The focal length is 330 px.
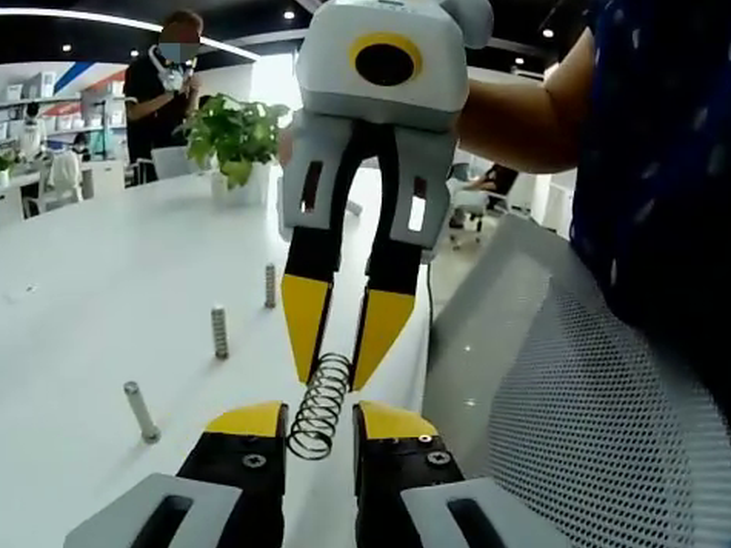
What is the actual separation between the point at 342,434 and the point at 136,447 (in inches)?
6.63

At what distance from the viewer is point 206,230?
2.168 feet

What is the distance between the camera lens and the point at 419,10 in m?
0.091

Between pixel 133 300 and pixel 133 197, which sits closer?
pixel 133 300

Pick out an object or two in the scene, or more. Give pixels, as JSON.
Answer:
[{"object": "spring", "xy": [322, 404]}]

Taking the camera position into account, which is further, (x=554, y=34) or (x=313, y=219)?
(x=554, y=34)

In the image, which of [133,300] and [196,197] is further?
[196,197]

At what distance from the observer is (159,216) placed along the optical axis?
730mm

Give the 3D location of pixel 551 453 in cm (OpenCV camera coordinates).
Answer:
(11.5, 10.9, 15.2)

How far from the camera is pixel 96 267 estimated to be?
428 mm

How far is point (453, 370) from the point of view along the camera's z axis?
1.090 feet

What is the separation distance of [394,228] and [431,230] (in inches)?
0.68

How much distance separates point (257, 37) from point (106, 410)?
5650mm

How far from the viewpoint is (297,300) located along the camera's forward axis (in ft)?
0.438

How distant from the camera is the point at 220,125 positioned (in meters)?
0.723

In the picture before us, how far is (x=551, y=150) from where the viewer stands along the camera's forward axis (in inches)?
11.47

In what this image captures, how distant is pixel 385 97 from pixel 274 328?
29.7cm

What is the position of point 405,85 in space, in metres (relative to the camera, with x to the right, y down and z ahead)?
(0.019, -0.079, 0.120)
